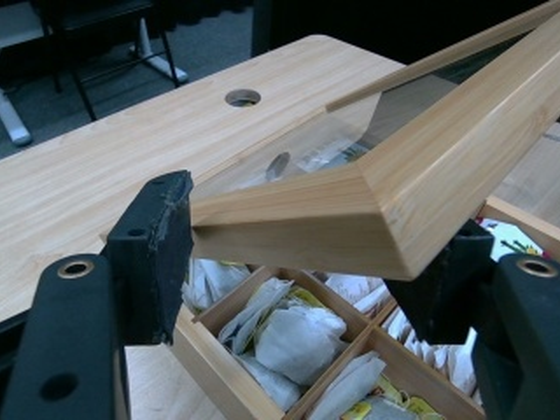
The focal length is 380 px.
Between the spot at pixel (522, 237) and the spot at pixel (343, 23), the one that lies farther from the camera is the spot at pixel (343, 23).
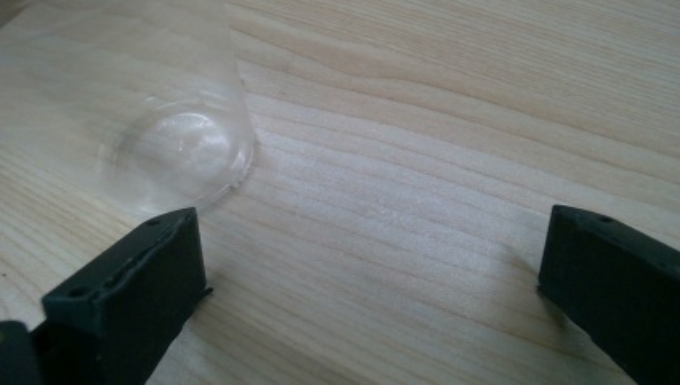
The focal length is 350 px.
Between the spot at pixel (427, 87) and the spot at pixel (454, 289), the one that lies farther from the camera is the spot at pixel (427, 87).
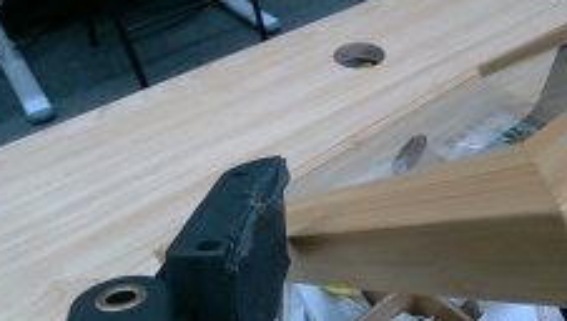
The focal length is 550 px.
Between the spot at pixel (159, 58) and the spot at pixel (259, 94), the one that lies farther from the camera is the spot at pixel (159, 58).
